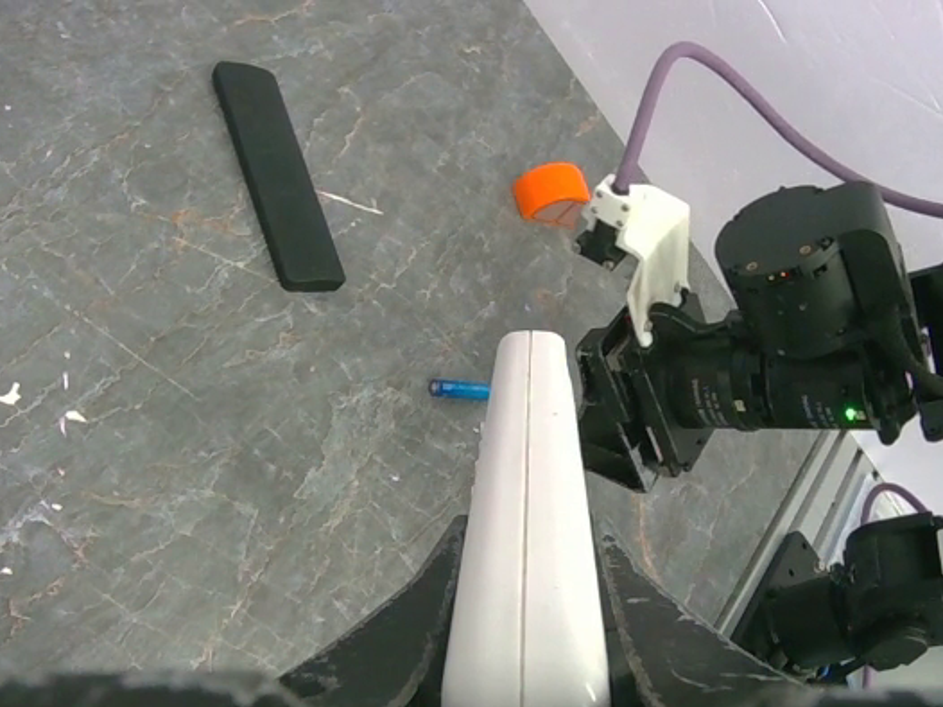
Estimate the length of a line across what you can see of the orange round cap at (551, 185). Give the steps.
Physical size ~ 4.5 cm
Opposite edges: (551, 164), (551, 223)
Apparent size = 223 - 164 = 59 px
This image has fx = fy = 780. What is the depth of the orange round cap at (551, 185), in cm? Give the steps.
Depth = focal length * physical size / apparent size = 780 * 4.5 / 59 = 59.5 cm
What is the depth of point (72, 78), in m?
0.40
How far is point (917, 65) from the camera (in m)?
0.65
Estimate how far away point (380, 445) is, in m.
0.44
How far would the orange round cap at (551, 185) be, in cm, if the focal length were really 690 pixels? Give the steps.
Depth = focal length * physical size / apparent size = 690 * 4.5 / 59 = 52.6 cm
